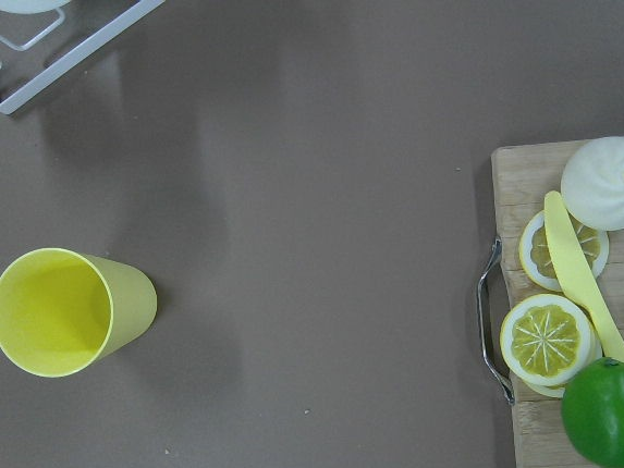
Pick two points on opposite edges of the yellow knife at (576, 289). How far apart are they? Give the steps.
True size ≈ 2.1 cm
Endpoints: (565, 294), (595, 281)
Apparent size = sqrt((595 - 565)^2 + (294 - 281)^2) = 33 px
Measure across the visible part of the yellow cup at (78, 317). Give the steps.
True size ≈ 7.6 cm
Endpoints: (78, 254), (78, 370)
Apparent size = 370 - 254 = 116 px
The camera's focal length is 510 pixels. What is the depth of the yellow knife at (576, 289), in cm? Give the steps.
Depth = focal length * true size / apparent size = 510 * 2.1 / 33 = 32.5 cm
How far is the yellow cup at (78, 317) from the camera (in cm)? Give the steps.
Depth = focal length * true size / apparent size = 510 * 7.6 / 116 = 33.4 cm
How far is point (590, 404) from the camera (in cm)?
30.0
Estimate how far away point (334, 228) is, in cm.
36.9
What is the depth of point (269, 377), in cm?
36.9
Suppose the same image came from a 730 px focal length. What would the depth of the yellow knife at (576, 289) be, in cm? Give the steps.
Depth = focal length * true size / apparent size = 730 * 2.1 / 33 = 46.5 cm
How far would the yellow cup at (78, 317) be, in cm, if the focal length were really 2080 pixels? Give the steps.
Depth = focal length * true size / apparent size = 2080 * 7.6 / 116 = 136.3 cm
